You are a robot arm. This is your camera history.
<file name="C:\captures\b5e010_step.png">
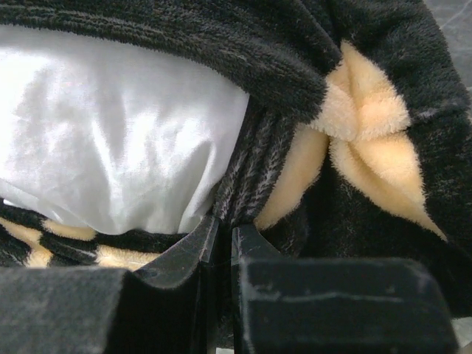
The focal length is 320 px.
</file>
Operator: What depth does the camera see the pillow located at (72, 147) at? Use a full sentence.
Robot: The pillow located at (72, 147) lies at roughly 11.8 cm from the camera.
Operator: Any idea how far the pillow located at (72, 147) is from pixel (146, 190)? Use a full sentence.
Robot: The distance of the pillow located at (72, 147) from pixel (146, 190) is about 3.1 cm.
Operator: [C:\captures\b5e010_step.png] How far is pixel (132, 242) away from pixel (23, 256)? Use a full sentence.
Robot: A straight line from pixel (132, 242) to pixel (23, 256) would be 6.4 cm long.
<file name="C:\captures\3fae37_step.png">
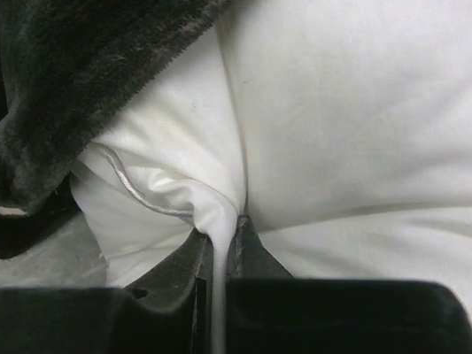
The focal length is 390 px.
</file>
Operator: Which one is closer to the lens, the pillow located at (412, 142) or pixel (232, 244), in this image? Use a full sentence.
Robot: Between pixel (232, 244) and the pillow located at (412, 142), the nearer to the camera turns out to be pixel (232, 244).
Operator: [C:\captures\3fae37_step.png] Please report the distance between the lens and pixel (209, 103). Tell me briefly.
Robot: Looking through the camera, pixel (209, 103) is about 14.4 cm away.
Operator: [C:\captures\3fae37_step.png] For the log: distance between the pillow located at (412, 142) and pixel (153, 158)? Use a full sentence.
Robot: The straight-line distance between the pillow located at (412, 142) and pixel (153, 158) is 9.9 cm.
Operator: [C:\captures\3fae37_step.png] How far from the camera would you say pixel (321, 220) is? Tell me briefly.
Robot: Measured from the camera, pixel (321, 220) is 14.8 cm away.
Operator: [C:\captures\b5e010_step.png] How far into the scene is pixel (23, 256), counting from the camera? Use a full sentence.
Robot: The estimated depth of pixel (23, 256) from the camera is 16.0 cm.
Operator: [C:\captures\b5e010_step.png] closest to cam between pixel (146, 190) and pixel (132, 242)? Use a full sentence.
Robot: Of pixel (146, 190) and pixel (132, 242), the camera is closer to pixel (146, 190).
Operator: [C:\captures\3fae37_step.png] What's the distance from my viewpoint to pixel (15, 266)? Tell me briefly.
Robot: From the lens, pixel (15, 266) is about 29.9 cm away.
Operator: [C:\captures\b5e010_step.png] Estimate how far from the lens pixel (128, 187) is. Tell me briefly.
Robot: Pixel (128, 187) appears at a camera distance of 12.0 cm.
